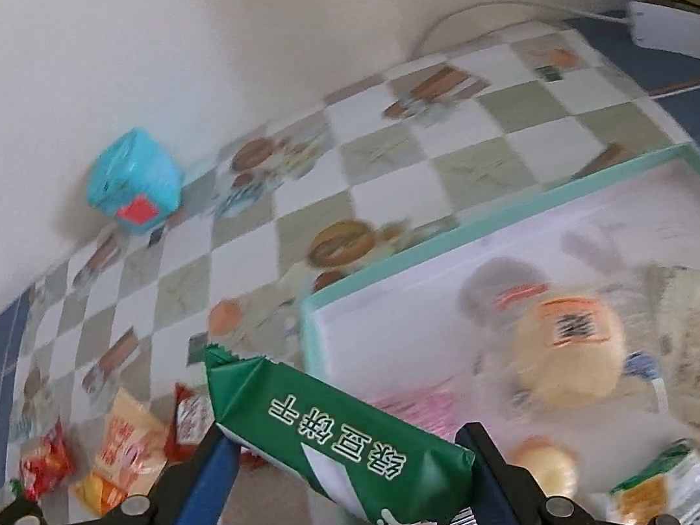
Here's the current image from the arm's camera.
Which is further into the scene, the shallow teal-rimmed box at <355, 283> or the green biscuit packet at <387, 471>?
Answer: That would be the shallow teal-rimmed box.
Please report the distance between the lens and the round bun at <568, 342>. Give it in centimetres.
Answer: Around 15 centimetres.
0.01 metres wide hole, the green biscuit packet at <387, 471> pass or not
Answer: nope
